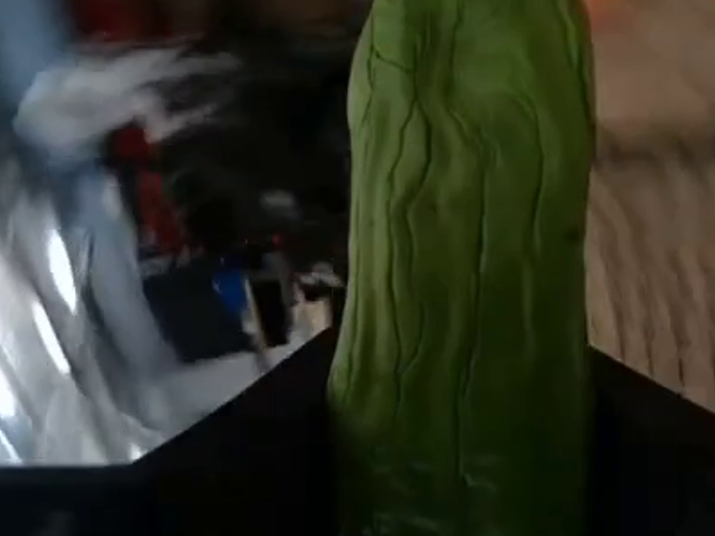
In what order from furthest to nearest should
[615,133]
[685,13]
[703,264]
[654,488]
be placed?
[615,133], [703,264], [685,13], [654,488]

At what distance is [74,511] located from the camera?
3.6 cm

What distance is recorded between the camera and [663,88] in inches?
12.85

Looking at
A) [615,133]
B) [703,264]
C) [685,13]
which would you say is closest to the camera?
[685,13]

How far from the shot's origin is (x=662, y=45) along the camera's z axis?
1.045ft

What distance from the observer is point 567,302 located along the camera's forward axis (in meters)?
0.070

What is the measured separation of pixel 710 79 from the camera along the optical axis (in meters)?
0.294

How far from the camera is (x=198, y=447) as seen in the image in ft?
0.207

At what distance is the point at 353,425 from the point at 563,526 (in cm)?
2.9

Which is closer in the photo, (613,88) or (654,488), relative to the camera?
(654,488)

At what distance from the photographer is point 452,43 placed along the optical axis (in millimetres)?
71

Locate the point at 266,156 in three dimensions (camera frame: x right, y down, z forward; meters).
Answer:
(-0.060, -0.074, 0.391)

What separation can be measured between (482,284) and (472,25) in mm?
32

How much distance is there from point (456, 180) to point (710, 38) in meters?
0.298

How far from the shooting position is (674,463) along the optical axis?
60 mm

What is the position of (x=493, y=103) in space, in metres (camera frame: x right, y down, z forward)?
(0.017, -0.020, 0.070)

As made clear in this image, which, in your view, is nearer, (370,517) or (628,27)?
(370,517)

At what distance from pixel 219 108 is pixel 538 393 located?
1.278 feet

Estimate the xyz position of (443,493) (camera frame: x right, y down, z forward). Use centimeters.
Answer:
(1.1, 2.8, 7.1)

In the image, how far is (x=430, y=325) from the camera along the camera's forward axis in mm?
70

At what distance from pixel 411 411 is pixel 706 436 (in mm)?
34

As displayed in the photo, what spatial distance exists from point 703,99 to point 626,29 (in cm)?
7.3

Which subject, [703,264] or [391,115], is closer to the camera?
[391,115]
